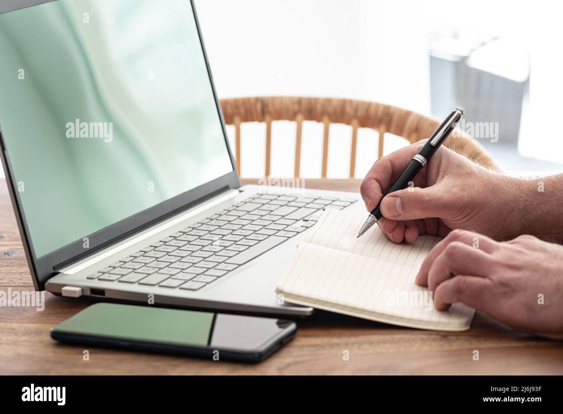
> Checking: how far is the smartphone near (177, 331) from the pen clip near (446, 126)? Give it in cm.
Best guess: 28.1 centimeters.
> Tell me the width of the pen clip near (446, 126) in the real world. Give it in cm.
Close to 0.5 centimeters.
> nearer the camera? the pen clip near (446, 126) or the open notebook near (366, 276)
It looks like the open notebook is nearer.
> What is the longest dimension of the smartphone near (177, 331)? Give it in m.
That's around 0.149 meters.
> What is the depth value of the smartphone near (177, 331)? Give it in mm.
Somewhere near 551 millimeters.
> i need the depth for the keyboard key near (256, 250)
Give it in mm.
I'd estimate 666 millimeters.
